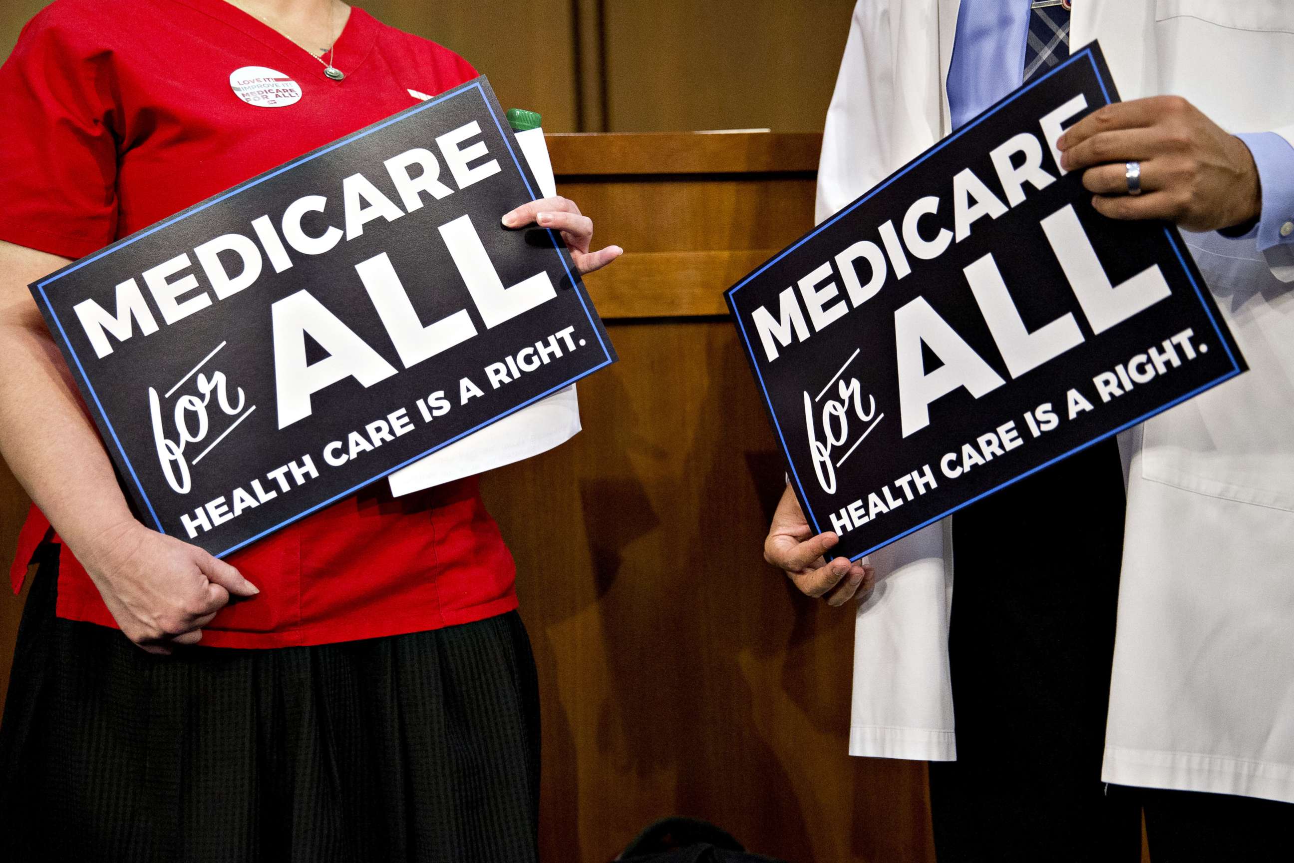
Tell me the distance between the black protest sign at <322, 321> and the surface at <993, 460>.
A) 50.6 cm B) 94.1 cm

A

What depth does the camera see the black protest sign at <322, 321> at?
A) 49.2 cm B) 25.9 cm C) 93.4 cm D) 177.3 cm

C

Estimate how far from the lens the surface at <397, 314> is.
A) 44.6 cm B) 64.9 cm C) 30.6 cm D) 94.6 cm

D

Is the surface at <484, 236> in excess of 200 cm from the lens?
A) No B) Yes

A

